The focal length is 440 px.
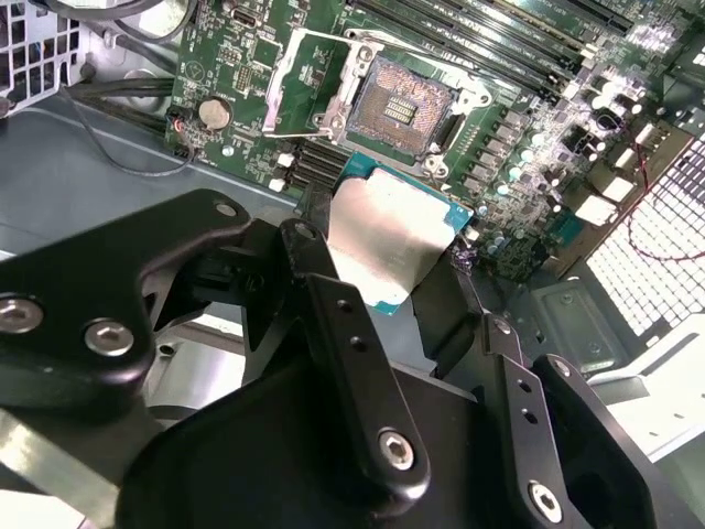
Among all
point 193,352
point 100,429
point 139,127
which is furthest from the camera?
point 193,352

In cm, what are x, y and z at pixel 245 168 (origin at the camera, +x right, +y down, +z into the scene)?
(-7.7, -6.9, 31.7)

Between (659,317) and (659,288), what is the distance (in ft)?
0.062

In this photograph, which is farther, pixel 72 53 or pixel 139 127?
pixel 139 127

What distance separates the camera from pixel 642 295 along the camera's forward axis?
25.9 cm

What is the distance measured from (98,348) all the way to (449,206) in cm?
11.0

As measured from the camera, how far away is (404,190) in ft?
0.448

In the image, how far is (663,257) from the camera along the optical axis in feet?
0.834

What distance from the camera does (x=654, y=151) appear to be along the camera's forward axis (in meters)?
0.282

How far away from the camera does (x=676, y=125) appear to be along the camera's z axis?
265 millimetres

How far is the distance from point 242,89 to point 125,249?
0.235 meters

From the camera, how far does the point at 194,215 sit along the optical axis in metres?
0.097

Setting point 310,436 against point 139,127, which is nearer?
point 310,436

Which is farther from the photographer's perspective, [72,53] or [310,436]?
[72,53]

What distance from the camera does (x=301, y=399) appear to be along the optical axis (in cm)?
7.4

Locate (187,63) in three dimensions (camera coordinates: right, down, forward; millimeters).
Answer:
(-104, -127, 276)

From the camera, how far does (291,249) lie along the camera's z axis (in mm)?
104

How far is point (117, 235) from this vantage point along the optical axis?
0.268 feet

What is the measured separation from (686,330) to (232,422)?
0.243 metres

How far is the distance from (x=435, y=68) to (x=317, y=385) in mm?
249

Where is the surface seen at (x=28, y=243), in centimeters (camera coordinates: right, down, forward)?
(-15.0, -0.9, 20.1)

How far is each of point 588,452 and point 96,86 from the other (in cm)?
33.7

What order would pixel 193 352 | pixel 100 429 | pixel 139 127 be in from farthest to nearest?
pixel 193 352, pixel 139 127, pixel 100 429
